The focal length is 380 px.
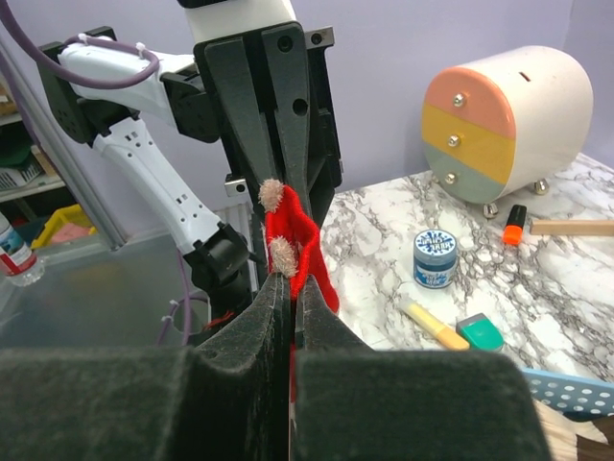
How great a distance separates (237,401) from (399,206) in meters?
0.754

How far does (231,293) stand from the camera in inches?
23.45

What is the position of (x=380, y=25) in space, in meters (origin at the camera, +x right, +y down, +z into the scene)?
(0.133, -0.391, 0.703)

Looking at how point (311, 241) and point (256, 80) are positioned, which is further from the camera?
point (256, 80)

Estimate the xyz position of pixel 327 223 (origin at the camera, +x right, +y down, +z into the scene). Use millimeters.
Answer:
(36, -20, 769)

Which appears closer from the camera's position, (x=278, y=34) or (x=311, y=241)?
(x=311, y=241)

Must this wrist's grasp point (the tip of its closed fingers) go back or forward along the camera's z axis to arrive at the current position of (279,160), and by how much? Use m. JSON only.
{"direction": "forward", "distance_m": 0.047}

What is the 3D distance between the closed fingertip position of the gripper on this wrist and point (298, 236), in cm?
2.6

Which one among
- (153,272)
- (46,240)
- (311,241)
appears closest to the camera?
(311,241)

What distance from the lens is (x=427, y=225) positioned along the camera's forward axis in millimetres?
712

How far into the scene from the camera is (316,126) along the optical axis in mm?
215

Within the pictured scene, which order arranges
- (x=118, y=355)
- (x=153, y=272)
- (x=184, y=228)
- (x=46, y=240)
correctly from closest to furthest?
(x=118, y=355) < (x=184, y=228) < (x=153, y=272) < (x=46, y=240)

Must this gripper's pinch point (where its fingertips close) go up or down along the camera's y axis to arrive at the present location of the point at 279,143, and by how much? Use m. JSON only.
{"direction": "up", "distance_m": 0.066}

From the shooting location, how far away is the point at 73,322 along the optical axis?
26.31 inches

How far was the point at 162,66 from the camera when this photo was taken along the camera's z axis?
352 mm

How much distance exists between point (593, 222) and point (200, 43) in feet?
2.211

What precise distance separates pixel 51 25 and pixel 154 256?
0.433m

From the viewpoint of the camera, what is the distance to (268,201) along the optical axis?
168 millimetres

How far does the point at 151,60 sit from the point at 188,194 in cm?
20.5

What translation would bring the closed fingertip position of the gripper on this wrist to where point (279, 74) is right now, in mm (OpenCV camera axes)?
(-10, -101, 43)

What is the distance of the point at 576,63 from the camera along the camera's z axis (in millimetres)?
590

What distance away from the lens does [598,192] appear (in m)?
0.699

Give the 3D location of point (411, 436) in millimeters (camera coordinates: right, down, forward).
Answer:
(8, 15, 28)

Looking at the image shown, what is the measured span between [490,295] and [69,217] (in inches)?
91.19

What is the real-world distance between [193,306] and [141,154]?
0.280 meters

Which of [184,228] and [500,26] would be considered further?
[500,26]

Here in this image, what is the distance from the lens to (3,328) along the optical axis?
2.254 ft
